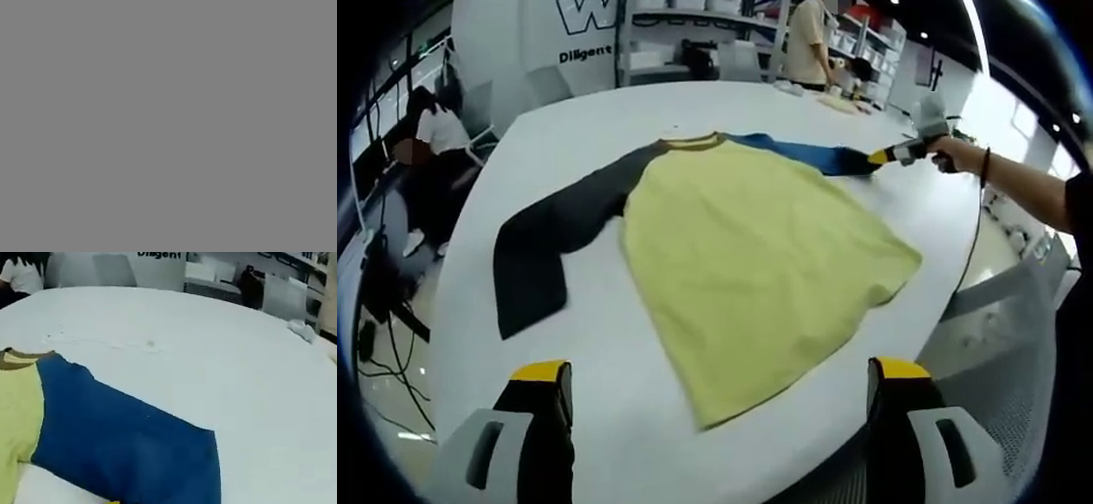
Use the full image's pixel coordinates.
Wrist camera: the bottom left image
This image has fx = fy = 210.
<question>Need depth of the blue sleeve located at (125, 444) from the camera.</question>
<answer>About 19.3 centimetres.</answer>
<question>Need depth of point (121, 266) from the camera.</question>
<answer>About 179.0 centimetres.</answer>
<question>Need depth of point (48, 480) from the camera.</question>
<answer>About 15.3 centimetres.</answer>
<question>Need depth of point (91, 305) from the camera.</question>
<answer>About 60.6 centimetres.</answer>
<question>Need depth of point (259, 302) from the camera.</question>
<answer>About 168.9 centimetres.</answer>
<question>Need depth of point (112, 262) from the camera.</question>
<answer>About 170.8 centimetres.</answer>
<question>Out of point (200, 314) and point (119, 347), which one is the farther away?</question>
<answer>point (200, 314)</answer>
